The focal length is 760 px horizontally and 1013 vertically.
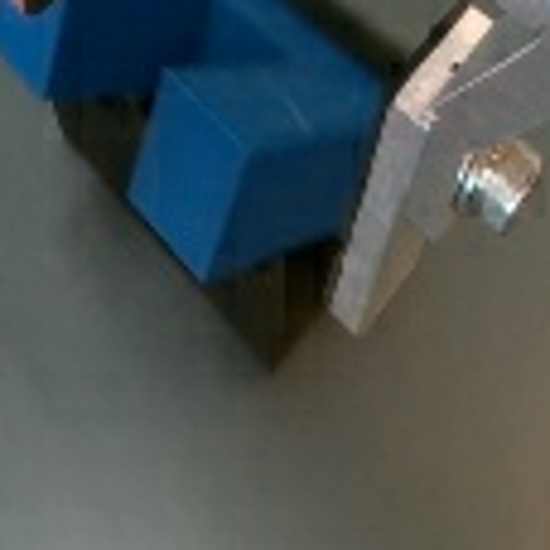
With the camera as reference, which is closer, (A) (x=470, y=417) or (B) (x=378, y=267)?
(B) (x=378, y=267)

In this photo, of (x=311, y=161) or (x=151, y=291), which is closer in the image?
(x=311, y=161)

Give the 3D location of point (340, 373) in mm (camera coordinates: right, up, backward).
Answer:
(21, -25, -261)

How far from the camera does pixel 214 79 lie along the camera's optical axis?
0.656 feet

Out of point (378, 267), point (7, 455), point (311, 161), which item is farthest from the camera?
point (7, 455)

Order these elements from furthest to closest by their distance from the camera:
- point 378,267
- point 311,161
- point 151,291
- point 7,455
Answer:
point 151,291, point 7,455, point 311,161, point 378,267

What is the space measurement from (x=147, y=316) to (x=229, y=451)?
49 mm

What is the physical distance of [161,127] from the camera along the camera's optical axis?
19.4cm

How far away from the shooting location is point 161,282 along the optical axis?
276mm

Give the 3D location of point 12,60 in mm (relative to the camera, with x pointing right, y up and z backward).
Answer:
(-81, 50, -224)

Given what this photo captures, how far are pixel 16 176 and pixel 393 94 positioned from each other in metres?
0.221

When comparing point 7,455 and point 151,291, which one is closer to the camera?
point 7,455

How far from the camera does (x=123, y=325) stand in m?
0.270

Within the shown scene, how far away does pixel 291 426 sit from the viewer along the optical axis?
0.835 ft

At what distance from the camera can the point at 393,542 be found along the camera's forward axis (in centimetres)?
24.0

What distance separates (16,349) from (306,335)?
104mm

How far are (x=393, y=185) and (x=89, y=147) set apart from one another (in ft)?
0.623

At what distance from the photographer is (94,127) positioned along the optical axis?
0.267 meters

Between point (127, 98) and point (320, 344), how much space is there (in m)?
0.091

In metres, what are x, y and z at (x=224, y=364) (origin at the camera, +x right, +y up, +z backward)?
(-0.018, -0.023, -0.263)

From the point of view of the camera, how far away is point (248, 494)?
246 millimetres

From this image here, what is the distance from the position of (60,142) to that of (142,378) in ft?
0.295

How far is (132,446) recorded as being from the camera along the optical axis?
25.2cm
